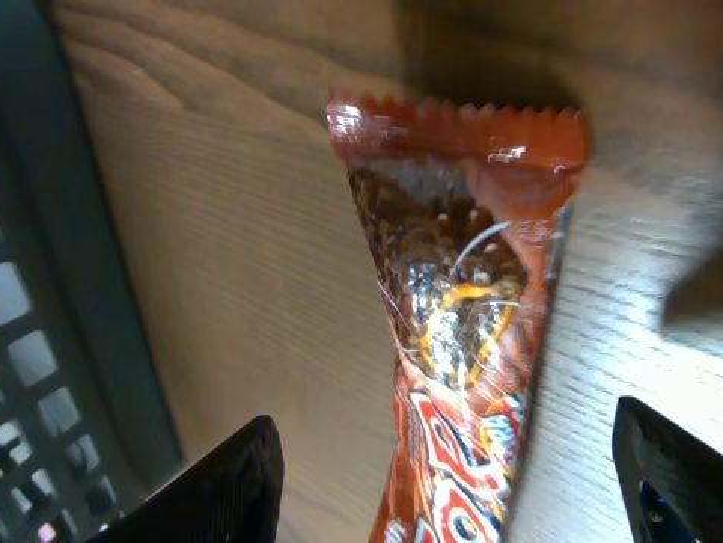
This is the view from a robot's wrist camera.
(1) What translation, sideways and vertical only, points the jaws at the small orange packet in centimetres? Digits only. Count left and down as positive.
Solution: [-0.6, -4.8]
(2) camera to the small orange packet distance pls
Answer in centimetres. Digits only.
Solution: 9.7
